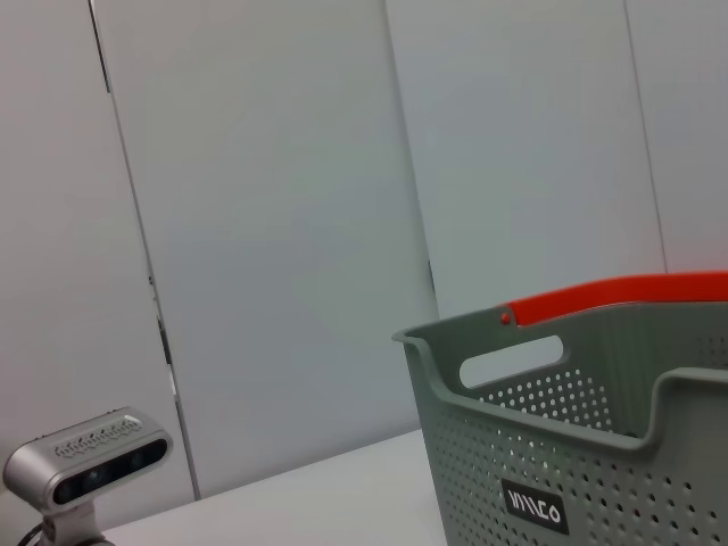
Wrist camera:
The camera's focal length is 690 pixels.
Operator: What distance separates the spot at pixel (658, 314) from the camera?
A: 12.4in
B: 23.5in
Robot: B: 23.5in
Operator: Say the depth of the spot at pixel (226, 287).
A: 51.1in
B: 23.7in
C: 34.8in
D: 75.1in
Robot: C: 34.8in
Operator: Which lies at a shorter distance from the camera: the spot at pixel (355, 420) or the spot at pixel (683, 530)?
A: the spot at pixel (355, 420)
B: the spot at pixel (683, 530)
Robot: B: the spot at pixel (683, 530)
Operator: What's the depth to the spot at pixel (463, 65)?
A: 16.7in
B: 33.7in
Robot: B: 33.7in
Operator: Find the distance between the spot at pixel (683, 530) and the spot at pixel (463, 65).
A: 50.9in
B: 26.2in
Robot: B: 26.2in
Operator: What is the distance between the camera and the spot at pixel (509, 132)?
A: 32.1in
B: 12.8in
C: 50.9in
D: 20.3in
Robot: A: 32.1in
